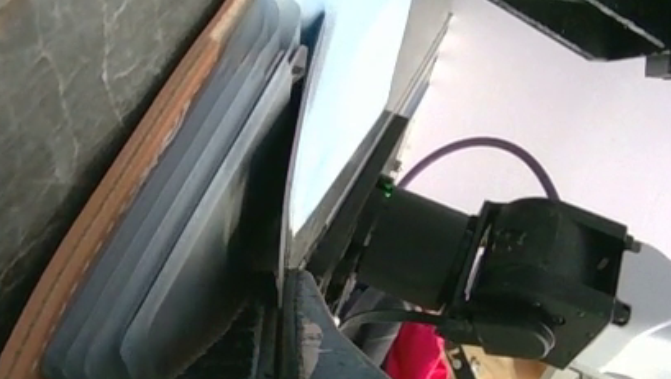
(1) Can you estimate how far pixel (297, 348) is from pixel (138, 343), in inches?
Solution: The segment joining pixel (138, 343) and pixel (297, 348) has a length of 0.9 in.
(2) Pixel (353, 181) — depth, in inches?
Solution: Pixel (353, 181) sits 15.9 in from the camera.
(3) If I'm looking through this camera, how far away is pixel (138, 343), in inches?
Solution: Looking through the camera, pixel (138, 343) is about 3.7 in away.
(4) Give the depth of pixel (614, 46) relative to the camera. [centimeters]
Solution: Seen from the camera, pixel (614, 46) lies at a depth of 22.0 cm.
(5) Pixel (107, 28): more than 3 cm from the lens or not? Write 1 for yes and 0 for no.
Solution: 1
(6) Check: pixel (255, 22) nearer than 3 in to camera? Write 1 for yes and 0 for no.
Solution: 0
